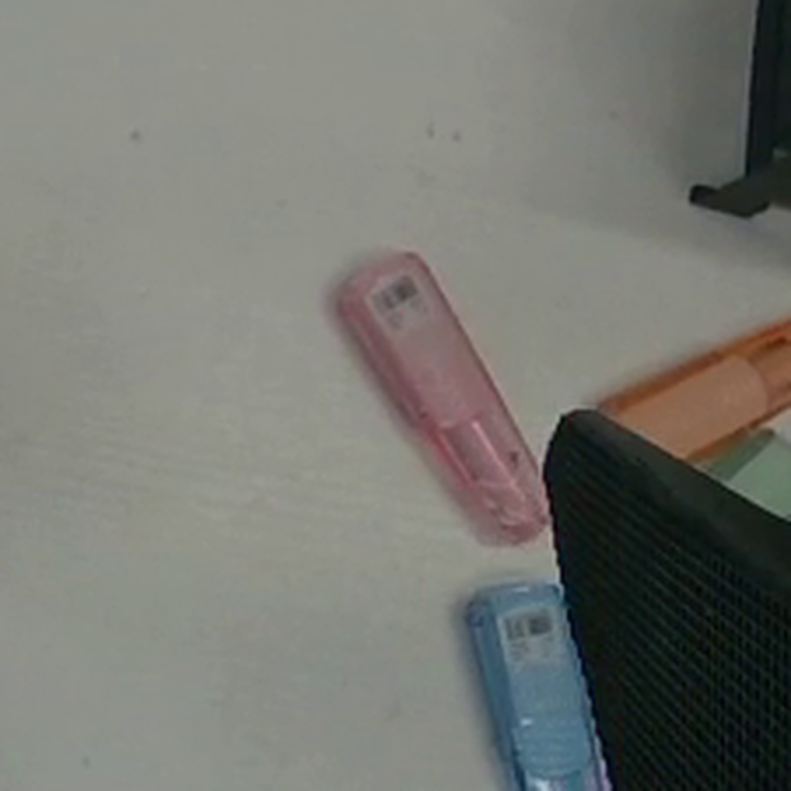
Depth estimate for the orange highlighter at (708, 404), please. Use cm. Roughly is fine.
I'd estimate 38 centimetres.
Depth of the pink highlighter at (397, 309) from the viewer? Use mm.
Maybe 370 millimetres.
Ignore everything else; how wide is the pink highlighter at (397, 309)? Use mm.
It measures about 24 millimetres.
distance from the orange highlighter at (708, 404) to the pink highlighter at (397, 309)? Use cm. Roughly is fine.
roughly 9 centimetres
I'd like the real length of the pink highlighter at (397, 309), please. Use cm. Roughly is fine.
Looks like 9 centimetres.
